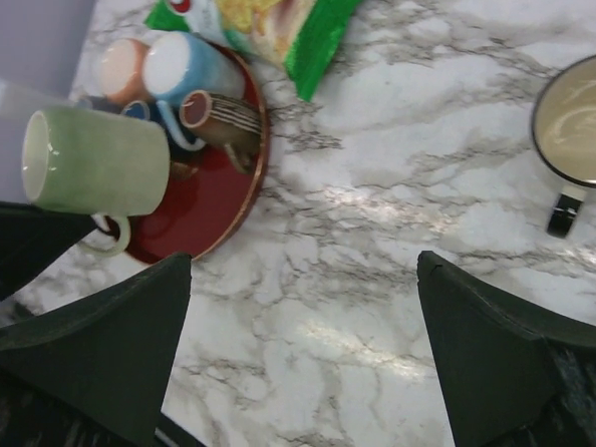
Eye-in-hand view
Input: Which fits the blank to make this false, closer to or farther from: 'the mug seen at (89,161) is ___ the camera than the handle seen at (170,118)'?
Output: Farther from
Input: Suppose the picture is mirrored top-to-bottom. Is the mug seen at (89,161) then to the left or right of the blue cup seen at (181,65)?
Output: Left
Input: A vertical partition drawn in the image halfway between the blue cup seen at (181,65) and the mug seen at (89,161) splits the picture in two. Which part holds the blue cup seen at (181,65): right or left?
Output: Right
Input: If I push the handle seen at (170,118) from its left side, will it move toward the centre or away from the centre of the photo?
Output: Toward the centre
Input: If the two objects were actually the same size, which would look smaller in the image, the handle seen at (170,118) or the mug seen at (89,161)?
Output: The handle
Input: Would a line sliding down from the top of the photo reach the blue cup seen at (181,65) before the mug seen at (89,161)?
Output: Yes
